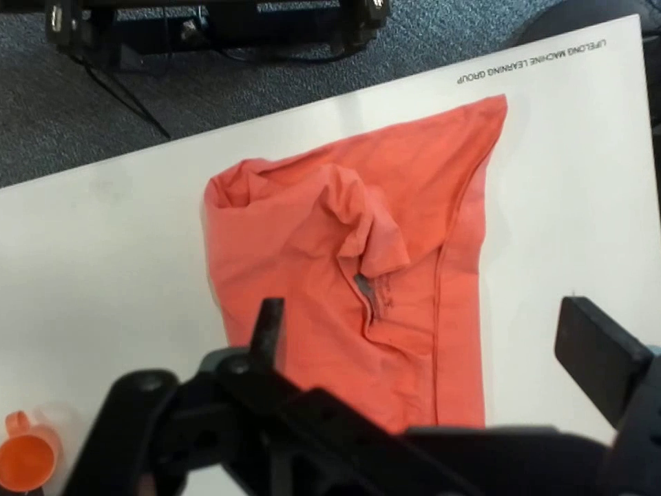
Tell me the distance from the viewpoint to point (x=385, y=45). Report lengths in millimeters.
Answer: approx. 1188 mm
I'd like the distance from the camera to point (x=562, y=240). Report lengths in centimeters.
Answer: approx. 56.9 cm
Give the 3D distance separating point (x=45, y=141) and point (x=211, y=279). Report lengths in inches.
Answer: approx. 36.2 in
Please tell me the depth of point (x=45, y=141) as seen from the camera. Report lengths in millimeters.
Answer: approx. 1205 mm
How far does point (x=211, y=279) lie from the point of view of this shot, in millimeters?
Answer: approx. 536 mm
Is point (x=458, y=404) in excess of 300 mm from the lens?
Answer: yes
